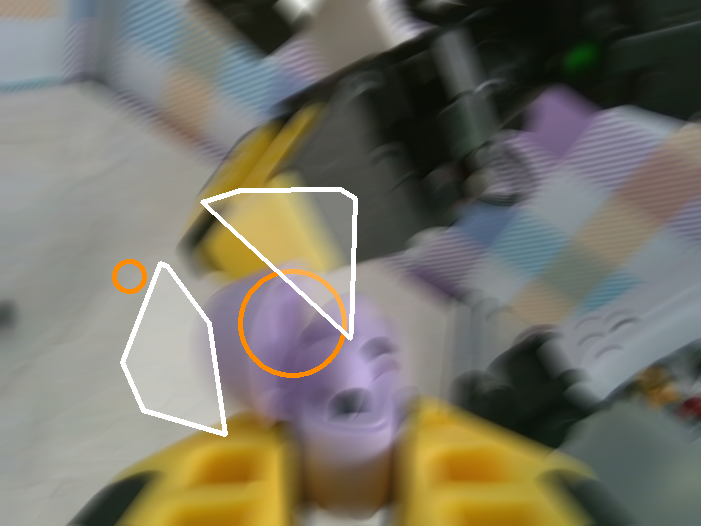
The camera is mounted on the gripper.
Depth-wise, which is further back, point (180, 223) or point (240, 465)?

Point (180, 223).

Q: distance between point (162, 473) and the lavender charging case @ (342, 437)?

1.0 in.

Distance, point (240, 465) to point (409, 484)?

1.0 in.

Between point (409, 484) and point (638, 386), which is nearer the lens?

Point (409, 484).

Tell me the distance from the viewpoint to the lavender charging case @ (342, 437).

2.6 in.

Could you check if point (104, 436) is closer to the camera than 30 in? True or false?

True.

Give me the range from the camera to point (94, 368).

14.0 in.

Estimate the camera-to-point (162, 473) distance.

2.4 in.

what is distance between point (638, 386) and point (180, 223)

31.6 in.

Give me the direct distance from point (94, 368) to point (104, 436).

2.4 in.

